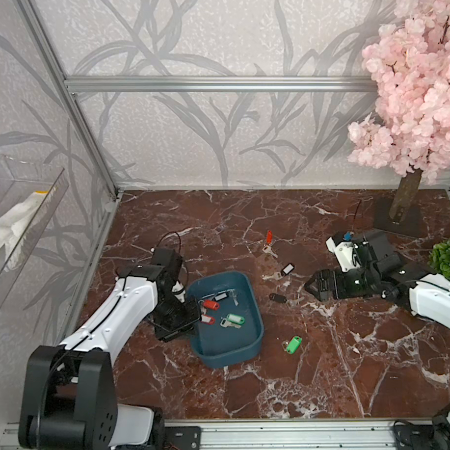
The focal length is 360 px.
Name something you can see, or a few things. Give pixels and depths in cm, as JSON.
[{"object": "green key tag with key", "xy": [292, 347], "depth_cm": 88.8}, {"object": "white glove on shelf", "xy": [11, 231], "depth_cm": 64.4}, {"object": "pink blossom artificial tree", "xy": [448, 79], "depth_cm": 62.9}]
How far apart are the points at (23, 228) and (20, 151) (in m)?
0.279
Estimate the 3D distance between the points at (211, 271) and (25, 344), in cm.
46.5
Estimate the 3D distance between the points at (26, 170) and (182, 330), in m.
0.553
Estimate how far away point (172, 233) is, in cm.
111.9
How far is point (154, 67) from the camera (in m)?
0.947
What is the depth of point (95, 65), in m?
0.940
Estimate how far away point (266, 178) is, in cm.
124.7
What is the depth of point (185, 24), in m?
0.869
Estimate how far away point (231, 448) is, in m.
0.758
